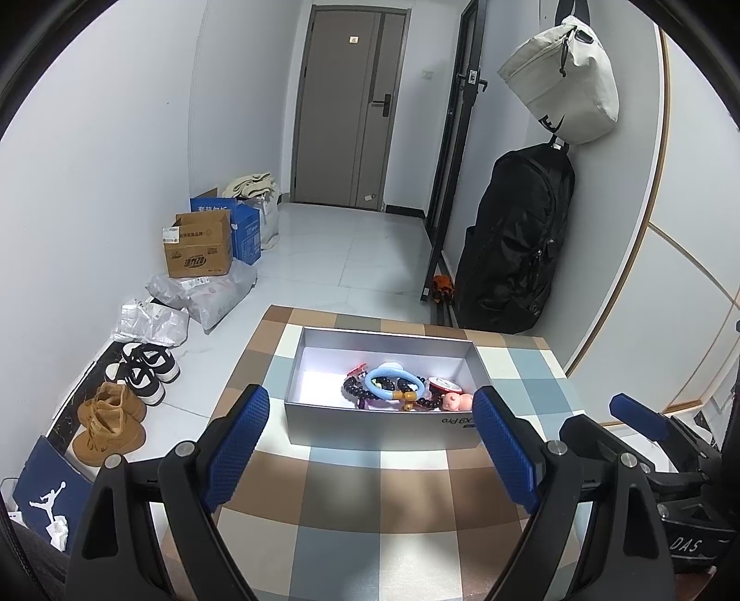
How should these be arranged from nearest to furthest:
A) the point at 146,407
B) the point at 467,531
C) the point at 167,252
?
the point at 467,531 < the point at 146,407 < the point at 167,252

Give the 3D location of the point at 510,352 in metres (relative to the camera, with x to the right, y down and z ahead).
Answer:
(0.207, 0.054, 0.378)

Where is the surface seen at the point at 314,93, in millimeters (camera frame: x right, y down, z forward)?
(-456, -1862, 1822)

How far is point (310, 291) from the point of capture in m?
1.232

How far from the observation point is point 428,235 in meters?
2.070

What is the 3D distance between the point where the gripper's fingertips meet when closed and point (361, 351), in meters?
0.162

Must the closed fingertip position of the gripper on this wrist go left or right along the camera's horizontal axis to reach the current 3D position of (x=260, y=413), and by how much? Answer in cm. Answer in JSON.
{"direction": "left", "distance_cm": 4.1}

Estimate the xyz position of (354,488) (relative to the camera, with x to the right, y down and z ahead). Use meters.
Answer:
(-0.012, 0.144, 0.205)

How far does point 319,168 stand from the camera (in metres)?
2.237

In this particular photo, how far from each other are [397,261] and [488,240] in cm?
106.0

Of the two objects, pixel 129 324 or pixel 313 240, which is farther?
pixel 313 240

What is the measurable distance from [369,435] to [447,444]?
7.6 centimetres

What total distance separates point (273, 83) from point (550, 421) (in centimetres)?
236.8

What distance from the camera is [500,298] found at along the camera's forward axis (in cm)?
55.2

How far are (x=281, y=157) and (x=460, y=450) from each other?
2.557m

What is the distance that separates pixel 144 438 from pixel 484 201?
1.062 meters

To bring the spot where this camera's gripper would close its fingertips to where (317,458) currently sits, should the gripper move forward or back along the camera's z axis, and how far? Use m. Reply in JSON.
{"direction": "forward", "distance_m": 0.093}

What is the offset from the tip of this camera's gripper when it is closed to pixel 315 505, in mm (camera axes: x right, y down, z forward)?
(-42, 116, 56)

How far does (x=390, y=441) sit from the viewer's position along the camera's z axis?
22.8 centimetres

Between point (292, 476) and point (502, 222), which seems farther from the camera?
point (502, 222)

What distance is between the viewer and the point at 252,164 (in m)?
1.615

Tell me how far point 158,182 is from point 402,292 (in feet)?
3.853

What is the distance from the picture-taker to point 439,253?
1129 millimetres

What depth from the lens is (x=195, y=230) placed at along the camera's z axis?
878 millimetres

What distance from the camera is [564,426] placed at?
3.97 inches

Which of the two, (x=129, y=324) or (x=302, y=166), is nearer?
(x=129, y=324)

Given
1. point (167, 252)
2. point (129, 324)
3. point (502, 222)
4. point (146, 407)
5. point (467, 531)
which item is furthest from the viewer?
point (167, 252)
